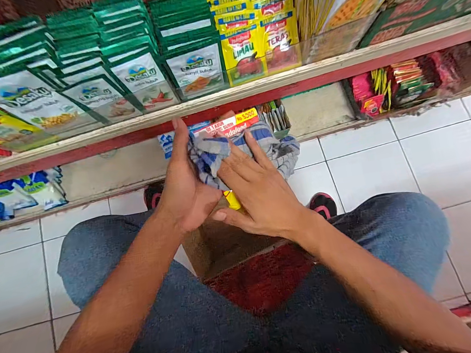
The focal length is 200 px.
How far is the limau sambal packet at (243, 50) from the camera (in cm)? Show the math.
Opposite edges: (238, 28), (250, 80)
Physical span ≈ 8.6 cm
Span in the image = √((250 - 238)² + (80 - 28)²) = 53 px
Depth = focal length · physical span / span in the image = 200 · 8.6 / 53 = 32.5 cm
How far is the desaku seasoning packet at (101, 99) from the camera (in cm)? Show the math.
Opposite edges: (62, 91), (141, 113)
Physical span ≈ 12.3 cm
Span in the image = √((141 - 62)² + (113 - 91)²) = 82 px
Depth = focal length · physical span / span in the image = 200 · 12.3 / 82 = 30.0 cm
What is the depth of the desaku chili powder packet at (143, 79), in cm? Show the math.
Opposite edges: (128, 51), (157, 110)
Physical span ≈ 9.8 cm
Span in the image = √((157 - 128)² + (110 - 51)²) = 66 px
Depth = focal length · physical span / span in the image = 200 · 9.8 / 66 = 29.7 cm
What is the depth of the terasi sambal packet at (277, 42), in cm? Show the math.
Opposite edges: (277, 14), (285, 70)
Physical span ≈ 9.2 cm
Span in the image = √((285 - 277)² + (70 - 14)²) = 57 px
Depth = focal length · physical span / span in the image = 200 · 9.2 / 57 = 32.3 cm
